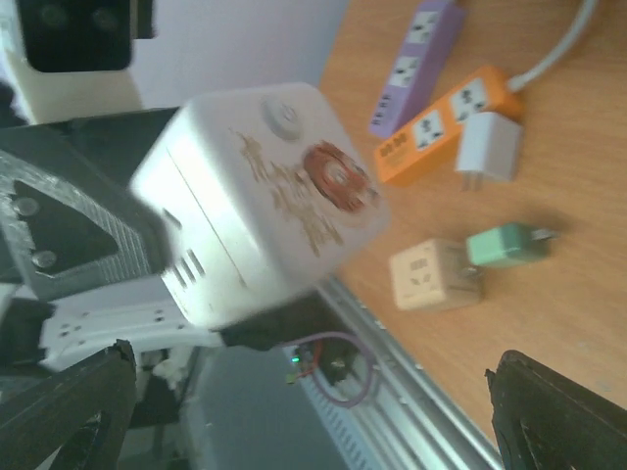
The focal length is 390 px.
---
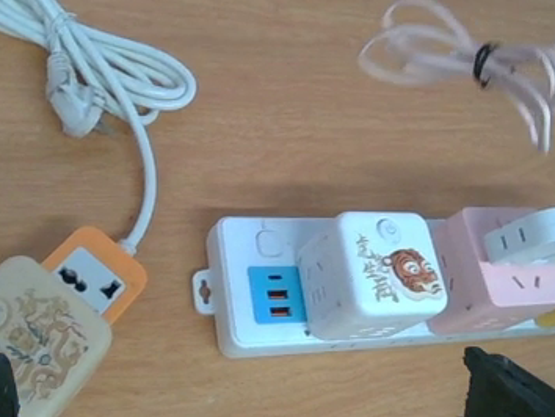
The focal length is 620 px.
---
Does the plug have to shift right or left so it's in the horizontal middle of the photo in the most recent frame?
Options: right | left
left
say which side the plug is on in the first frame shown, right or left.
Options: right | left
right
